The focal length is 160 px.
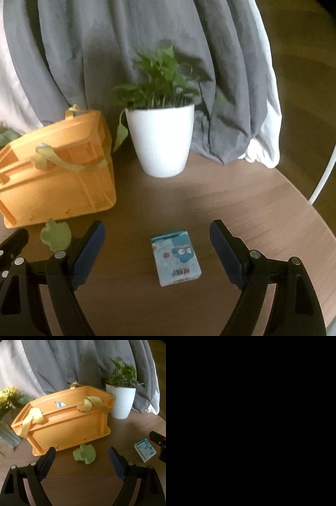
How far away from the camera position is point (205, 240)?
22.0 centimetres

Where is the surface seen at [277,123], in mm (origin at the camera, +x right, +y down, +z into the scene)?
(269, -112, 313)

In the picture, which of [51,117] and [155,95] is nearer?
[155,95]

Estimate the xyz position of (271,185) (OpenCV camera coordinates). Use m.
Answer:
(0.242, 0.036, 0.313)

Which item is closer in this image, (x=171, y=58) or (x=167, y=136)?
(x=171, y=58)

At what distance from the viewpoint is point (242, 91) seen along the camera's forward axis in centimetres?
26.9

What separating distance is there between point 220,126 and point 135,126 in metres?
0.215

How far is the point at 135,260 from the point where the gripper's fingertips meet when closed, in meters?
0.115

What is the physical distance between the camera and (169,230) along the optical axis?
23.8cm

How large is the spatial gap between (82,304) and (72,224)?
0.149m

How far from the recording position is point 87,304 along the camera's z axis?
130 millimetres

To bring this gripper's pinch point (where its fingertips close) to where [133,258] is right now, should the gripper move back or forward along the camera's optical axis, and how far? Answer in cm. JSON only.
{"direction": "forward", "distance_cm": 7.0}

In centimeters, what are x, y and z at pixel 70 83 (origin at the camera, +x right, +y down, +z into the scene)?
(-24.4, -22.1, 30.8)

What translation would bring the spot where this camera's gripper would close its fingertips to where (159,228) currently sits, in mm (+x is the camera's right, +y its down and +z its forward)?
(-4, 52, 113)

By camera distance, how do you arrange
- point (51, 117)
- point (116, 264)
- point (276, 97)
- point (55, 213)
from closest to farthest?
point (116, 264) → point (55, 213) → point (276, 97) → point (51, 117)

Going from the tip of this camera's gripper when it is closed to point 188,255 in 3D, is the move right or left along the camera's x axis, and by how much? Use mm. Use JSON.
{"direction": "right", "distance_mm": 35}

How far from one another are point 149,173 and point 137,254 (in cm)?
18.5

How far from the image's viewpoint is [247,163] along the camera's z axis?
1.258 feet

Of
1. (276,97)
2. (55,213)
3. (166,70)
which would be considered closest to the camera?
(166,70)

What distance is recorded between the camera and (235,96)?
11.28 inches

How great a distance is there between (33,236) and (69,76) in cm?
37.6

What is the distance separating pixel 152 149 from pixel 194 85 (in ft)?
0.647

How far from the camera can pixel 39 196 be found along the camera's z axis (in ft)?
0.681

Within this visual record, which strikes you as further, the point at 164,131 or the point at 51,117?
the point at 51,117

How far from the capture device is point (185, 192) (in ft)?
1.004

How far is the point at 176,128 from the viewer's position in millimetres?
273

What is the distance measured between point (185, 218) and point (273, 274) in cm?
20.5
